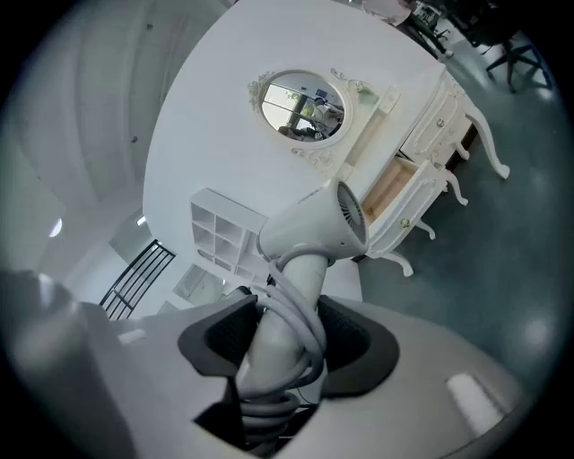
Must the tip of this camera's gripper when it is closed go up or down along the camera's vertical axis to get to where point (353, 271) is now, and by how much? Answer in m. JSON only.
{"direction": "down", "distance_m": 0.394}

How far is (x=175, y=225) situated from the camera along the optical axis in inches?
73.38

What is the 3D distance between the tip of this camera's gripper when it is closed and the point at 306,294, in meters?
0.03

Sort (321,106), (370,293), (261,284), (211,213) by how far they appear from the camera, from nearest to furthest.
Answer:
1. (321,106)
2. (370,293)
3. (211,213)
4. (261,284)

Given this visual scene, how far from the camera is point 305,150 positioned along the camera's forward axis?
0.83 meters

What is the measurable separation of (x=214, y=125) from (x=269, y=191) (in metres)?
0.72

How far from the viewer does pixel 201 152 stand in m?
1.02

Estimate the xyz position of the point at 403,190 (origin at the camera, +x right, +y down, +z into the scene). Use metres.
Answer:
(0.356, -0.121, 0.335)

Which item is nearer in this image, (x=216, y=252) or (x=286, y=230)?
(x=286, y=230)

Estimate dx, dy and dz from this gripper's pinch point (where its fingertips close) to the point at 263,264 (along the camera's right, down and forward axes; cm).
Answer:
(-32.6, 40.7, 165.5)

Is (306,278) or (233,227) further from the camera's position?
(233,227)

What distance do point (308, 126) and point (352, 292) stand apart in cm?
143.0

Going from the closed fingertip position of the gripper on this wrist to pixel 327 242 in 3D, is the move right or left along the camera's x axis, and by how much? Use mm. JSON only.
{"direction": "right", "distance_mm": 37}

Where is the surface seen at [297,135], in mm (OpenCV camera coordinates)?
(62, -637, 807)

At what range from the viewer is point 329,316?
0.09 metres

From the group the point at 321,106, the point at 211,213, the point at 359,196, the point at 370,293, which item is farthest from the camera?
the point at 211,213

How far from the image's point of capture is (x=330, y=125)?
2.389 feet

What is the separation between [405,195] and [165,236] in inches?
137.23

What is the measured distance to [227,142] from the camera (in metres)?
0.93

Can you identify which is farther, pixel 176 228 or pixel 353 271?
pixel 176 228

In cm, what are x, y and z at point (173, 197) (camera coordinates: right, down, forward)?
(-154.3, -43.2, 147.6)

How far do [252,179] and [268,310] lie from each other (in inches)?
45.71

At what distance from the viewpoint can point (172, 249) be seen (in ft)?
8.31

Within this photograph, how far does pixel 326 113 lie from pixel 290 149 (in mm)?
344

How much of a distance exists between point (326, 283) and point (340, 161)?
95.9 centimetres

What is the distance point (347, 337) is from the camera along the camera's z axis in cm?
6.8

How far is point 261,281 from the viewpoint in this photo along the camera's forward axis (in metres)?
1.74
